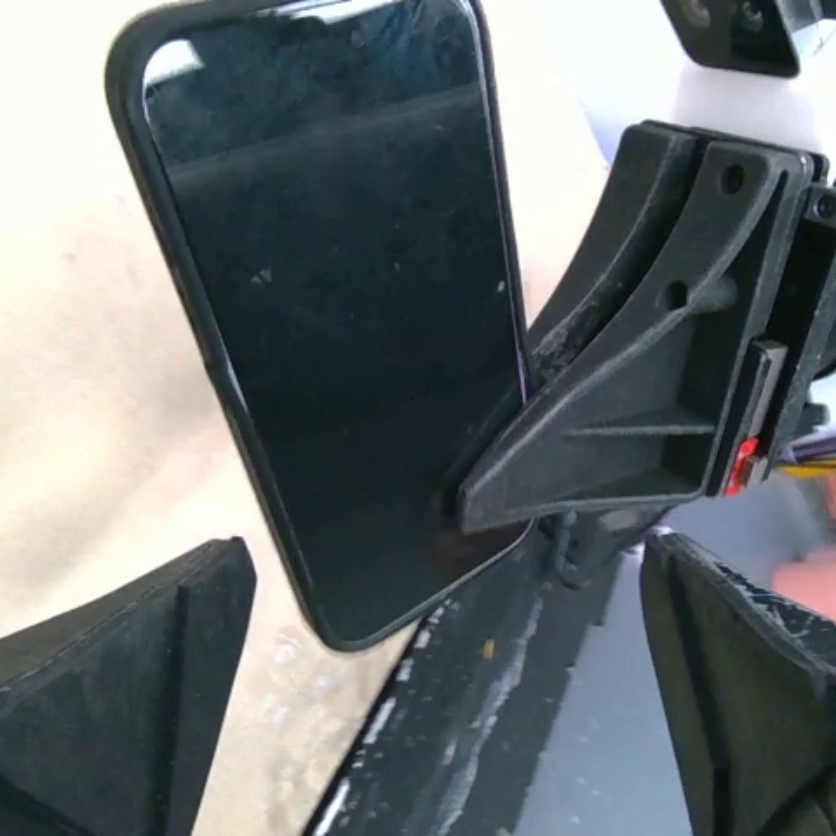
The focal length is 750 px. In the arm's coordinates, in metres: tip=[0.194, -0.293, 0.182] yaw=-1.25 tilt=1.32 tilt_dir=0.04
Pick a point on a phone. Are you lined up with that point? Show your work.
Phone: at (305, 114)
Spot straight below the gripper: (316, 576)
Gap right in the picture ≈ -0.048 m
Gap up in the picture ≈ 0.071 m
Picture right, in the arm's axes = (cos(yaw), sin(yaw)) = (cos(-1.25), sin(-1.25)) = (0.315, -0.949)
Picture up, in the arm's axes = (-sin(yaw), cos(yaw)) = (0.949, 0.315)
Move = gap right × picture right + gap up × picture up = -0.048 × (0.315, -0.949) + 0.071 × (0.949, 0.315) = (0.052, 0.068) m
Goal = tip + move = (0.194, -0.293) + (0.052, 0.068) = (0.246, -0.225) m
Distance to move = √(0.052² + 0.068²) = 0.086 m
Lined up (within 0.02 m)? 0.086 ≥ 0.02, so no
